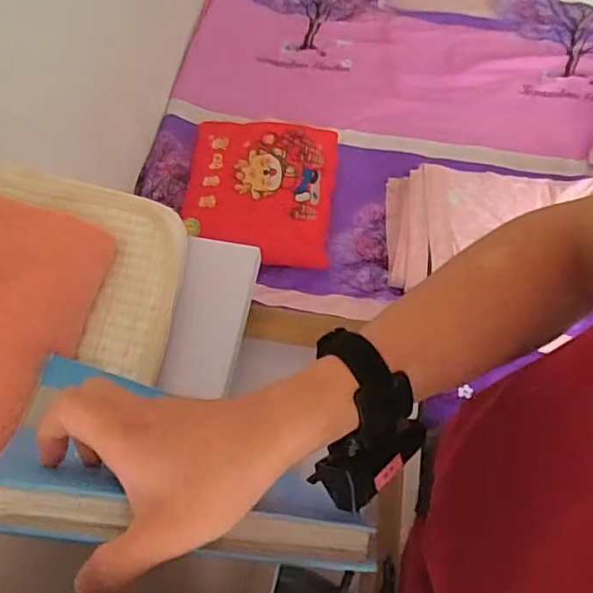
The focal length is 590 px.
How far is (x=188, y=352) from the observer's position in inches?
23.73

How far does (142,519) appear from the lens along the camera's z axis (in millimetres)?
304

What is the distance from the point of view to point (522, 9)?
1.437 metres

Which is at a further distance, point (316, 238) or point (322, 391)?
point (316, 238)

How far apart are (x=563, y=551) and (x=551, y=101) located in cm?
124.8

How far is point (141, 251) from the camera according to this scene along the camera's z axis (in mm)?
571

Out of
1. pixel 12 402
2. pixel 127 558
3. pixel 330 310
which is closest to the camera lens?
pixel 127 558

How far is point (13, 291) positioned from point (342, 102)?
3.228 feet

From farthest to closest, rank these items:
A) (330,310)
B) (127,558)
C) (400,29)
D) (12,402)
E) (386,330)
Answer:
(400,29), (330,310), (12,402), (386,330), (127,558)

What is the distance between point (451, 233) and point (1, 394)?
0.843m

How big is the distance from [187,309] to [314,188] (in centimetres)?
60.3

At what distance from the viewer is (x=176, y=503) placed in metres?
0.307

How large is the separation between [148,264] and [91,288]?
5.8 cm

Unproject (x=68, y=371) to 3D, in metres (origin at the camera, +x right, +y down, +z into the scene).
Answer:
(-0.198, 0.062, 0.504)

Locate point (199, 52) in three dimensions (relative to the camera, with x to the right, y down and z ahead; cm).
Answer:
(-23.9, -59.2, 135.6)

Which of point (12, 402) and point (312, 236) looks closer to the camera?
point (12, 402)

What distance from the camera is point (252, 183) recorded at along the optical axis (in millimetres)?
1129

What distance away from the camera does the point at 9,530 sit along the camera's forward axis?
301 millimetres

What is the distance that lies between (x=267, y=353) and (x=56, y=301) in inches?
11.13

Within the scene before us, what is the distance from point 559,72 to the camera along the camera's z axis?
133.3 centimetres

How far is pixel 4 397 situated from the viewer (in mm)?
495

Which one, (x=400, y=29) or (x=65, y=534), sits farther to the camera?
(x=400, y=29)

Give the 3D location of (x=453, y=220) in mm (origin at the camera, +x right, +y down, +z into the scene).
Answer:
(296, -150, 1123)
